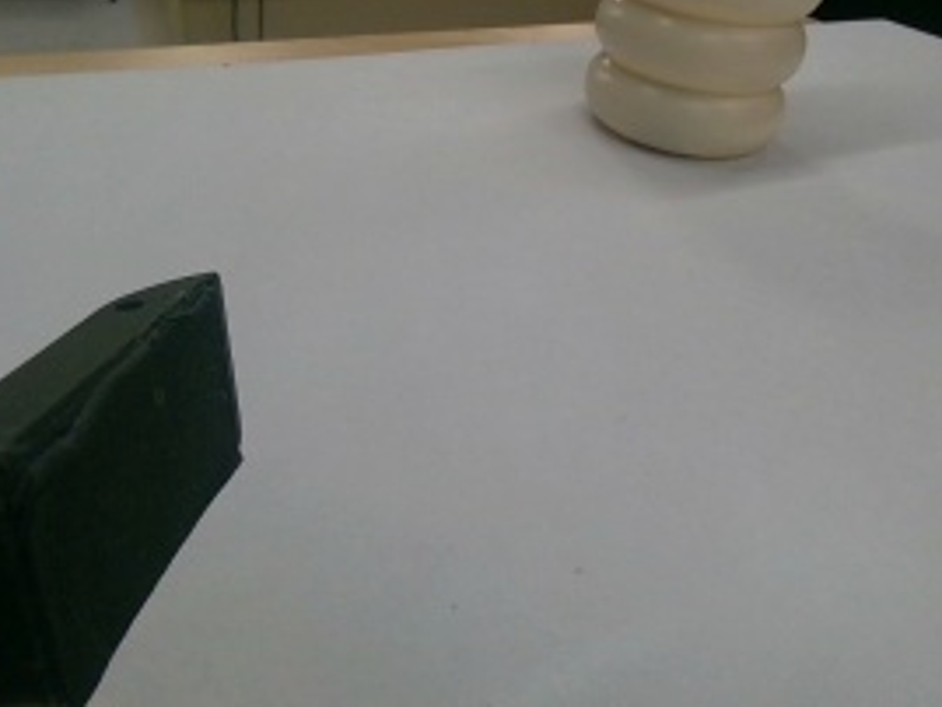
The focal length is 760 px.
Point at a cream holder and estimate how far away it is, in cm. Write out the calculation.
Position in the image: (702, 15)
Edge pixels: (599, 11), (795, 63)
Apparent size = sqrt((795 - 599)**2 + (63 - 11)**2) = 203 px
Actual size ~ 9.5 cm
Distance from the camera = focal length * actual size / apparent size = 760 * 9.5 / 203 = 35.6 cm
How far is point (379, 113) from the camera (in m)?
0.38
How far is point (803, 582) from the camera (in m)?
0.18
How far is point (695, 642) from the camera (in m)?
0.16
